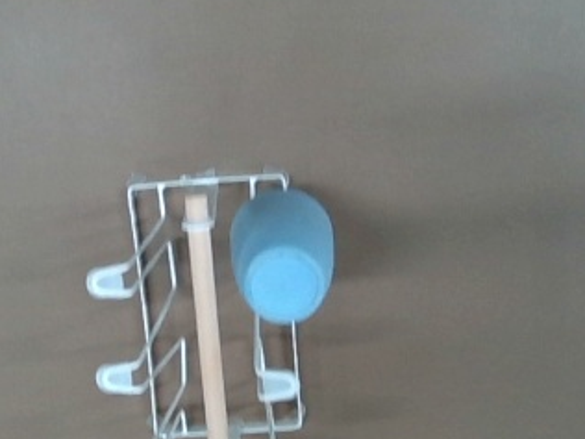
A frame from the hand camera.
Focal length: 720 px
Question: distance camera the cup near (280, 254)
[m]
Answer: 0.455

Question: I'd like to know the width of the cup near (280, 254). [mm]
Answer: 67

